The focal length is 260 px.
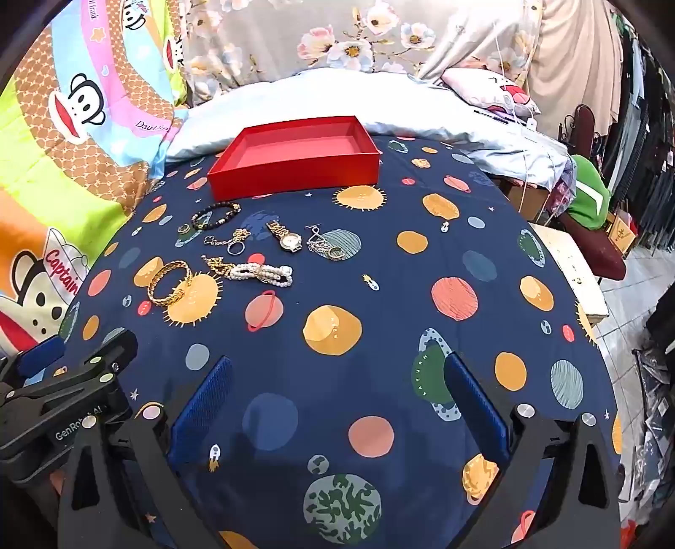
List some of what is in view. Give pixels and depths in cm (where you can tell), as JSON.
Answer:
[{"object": "open red box", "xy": [295, 158]}, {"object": "black bead bracelet", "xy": [215, 215]}, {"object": "small white table", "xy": [569, 270]}, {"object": "pearl bracelet", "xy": [264, 272]}, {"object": "gold watch", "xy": [287, 238], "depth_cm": 27.0}, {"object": "gold bangle", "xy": [168, 283]}]

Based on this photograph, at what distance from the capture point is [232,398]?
16.9 cm

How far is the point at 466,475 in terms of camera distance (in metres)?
0.13

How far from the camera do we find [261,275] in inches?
9.25

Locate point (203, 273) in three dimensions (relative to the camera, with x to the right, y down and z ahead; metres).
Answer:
(-0.145, -0.011, 0.253)

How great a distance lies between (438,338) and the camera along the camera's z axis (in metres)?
0.20

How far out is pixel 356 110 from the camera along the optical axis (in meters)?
0.55

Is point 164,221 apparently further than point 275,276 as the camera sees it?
Yes

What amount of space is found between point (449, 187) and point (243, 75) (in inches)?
47.26

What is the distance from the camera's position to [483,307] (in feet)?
0.70

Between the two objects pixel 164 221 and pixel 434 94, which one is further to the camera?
pixel 434 94

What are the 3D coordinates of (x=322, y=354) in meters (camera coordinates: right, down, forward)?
(-0.012, 0.053, 0.193)

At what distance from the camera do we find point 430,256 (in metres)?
0.26

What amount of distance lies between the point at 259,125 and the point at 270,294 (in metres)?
0.42

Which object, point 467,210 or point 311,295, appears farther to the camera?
point 467,210

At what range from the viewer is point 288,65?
2.969 ft

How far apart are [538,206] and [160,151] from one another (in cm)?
103.8

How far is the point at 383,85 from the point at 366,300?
1077 millimetres
